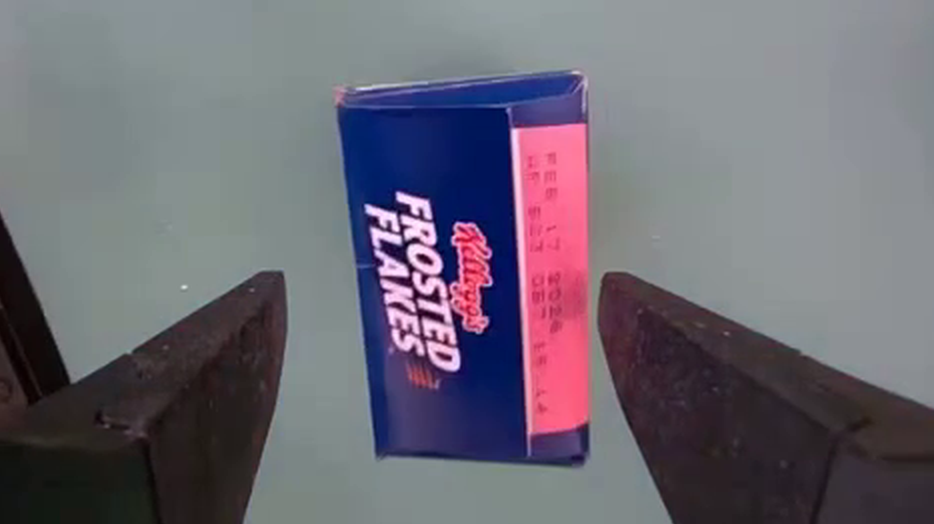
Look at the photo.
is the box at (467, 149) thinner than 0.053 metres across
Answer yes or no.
Yes.
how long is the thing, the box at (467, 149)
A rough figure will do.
0.07 metres.
